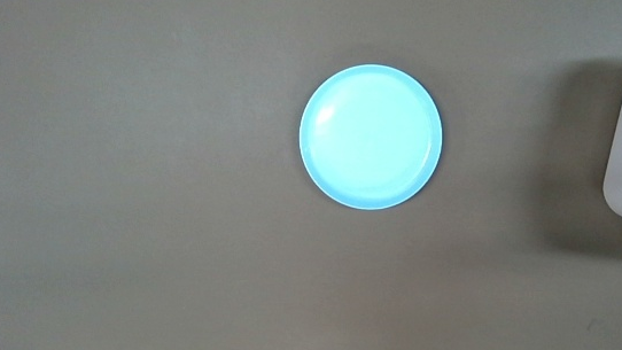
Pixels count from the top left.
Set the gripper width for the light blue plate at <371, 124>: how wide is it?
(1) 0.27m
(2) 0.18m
(2)
